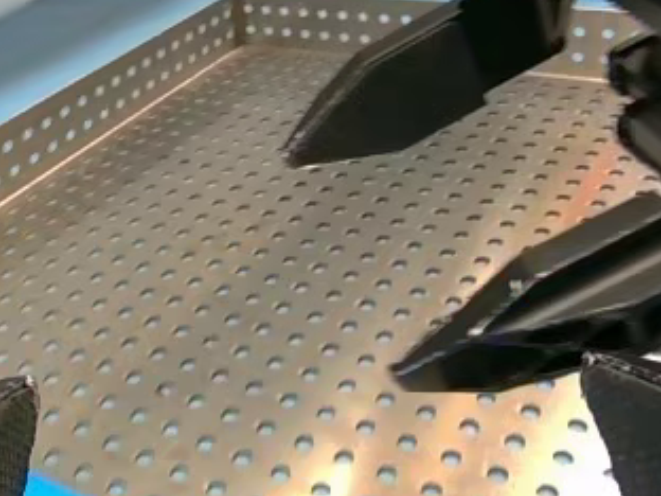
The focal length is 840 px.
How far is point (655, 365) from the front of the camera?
10.1 centimetres

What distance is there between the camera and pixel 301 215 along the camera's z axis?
0.394m

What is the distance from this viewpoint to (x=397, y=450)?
26.8 cm

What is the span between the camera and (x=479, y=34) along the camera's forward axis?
198 mm

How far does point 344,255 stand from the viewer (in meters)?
0.363

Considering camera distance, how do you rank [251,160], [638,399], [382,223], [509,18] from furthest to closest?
1. [251,160]
2. [382,223]
3. [509,18]
4. [638,399]

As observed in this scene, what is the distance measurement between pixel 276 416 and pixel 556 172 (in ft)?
0.651

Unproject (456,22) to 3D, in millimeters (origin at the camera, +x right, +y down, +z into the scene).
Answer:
(28, -51, 195)

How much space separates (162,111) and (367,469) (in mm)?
320

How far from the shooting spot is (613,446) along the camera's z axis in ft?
0.348

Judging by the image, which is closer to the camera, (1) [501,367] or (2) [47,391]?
(1) [501,367]

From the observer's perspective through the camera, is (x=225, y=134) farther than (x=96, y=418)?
Yes

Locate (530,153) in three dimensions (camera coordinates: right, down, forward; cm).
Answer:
(9.7, -4.6, 42.5)

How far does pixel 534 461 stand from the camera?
0.861ft

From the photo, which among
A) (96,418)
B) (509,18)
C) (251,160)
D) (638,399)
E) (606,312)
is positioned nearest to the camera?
(638,399)

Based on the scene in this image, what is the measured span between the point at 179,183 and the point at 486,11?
0.263m

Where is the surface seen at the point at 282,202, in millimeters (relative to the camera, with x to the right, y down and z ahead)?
(-24, -21, 406)

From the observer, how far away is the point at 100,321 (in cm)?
33.5

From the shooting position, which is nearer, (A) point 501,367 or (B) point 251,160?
(A) point 501,367

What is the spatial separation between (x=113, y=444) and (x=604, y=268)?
192mm

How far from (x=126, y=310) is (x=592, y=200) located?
0.211 meters

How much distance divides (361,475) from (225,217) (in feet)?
0.570

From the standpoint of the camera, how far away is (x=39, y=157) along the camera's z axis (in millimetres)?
452
